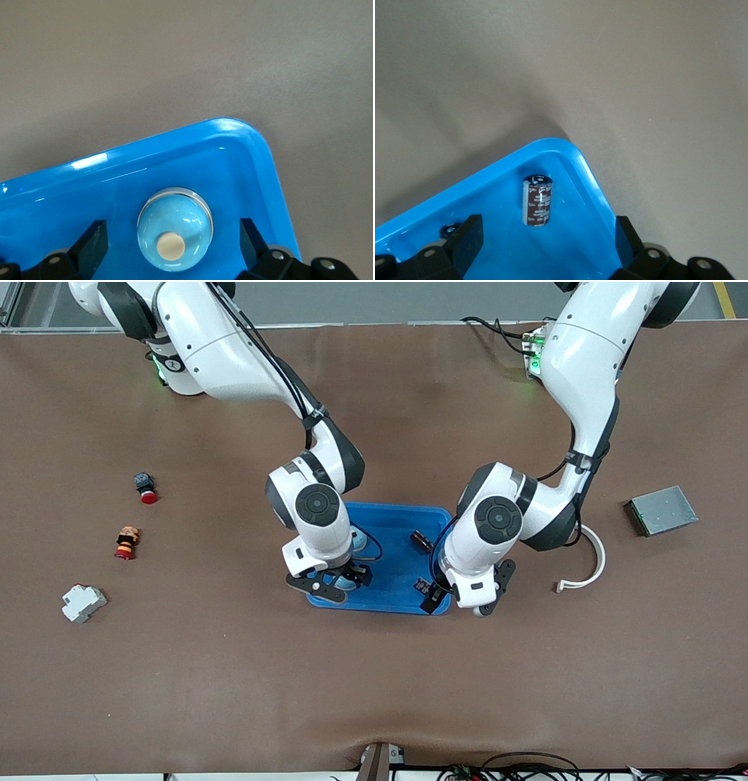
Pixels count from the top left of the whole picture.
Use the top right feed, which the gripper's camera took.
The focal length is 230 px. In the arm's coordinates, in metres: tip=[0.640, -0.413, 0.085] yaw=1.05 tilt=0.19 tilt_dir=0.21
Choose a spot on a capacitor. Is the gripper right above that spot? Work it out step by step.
Capacitor: pixel (537, 200)
Going straight down, the gripper lands at: (545, 192)
Error right in the picture ≈ -0.009 m
Error up in the picture ≈ -0.007 m
Picture right, in the arm's axes = (cos(yaw), sin(yaw)) = (cos(1.05), sin(1.05)) = (0.498, 0.867)
Picture up, in the arm's axes = (-sin(yaw), cos(yaw)) = (-0.867, 0.498)
Move = error right · picture right + error up · picture up = -0.009 · (0.498, 0.867) + (-0.007) · (-0.867, 0.498) = (0.002, -0.011) m
Target = tip + move = (0.640, -0.413) + (0.002, -0.011) = (0.642, -0.424) m
Distance to move = √(0.002² + (-0.011)²) = 0.011 m
Lined up (within 0.02 m)? 0.011 < 0.02, so yes
